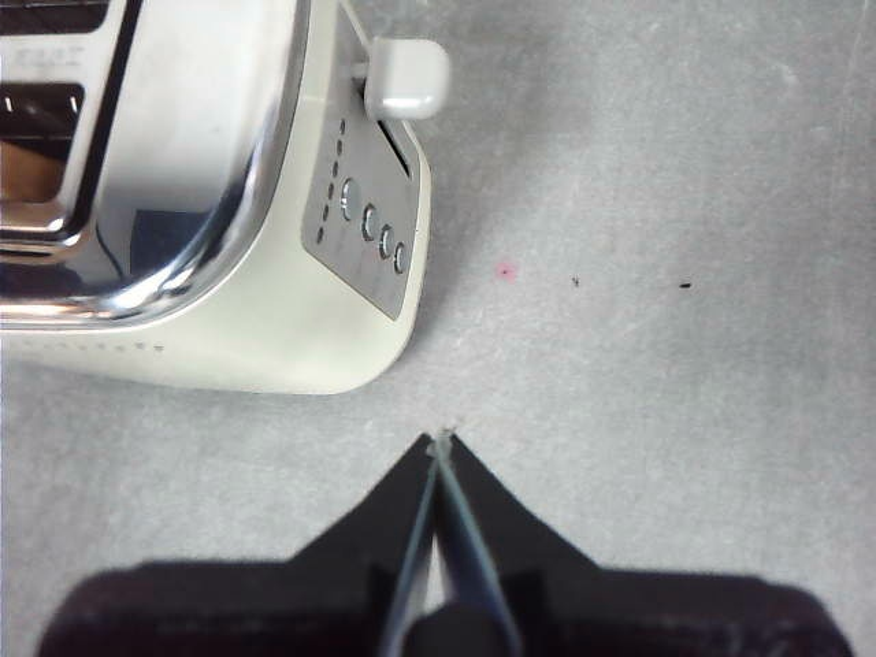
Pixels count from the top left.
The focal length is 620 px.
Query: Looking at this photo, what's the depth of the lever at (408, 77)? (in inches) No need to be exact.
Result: About 8in.
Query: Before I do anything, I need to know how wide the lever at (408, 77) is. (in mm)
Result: Something like 29mm.
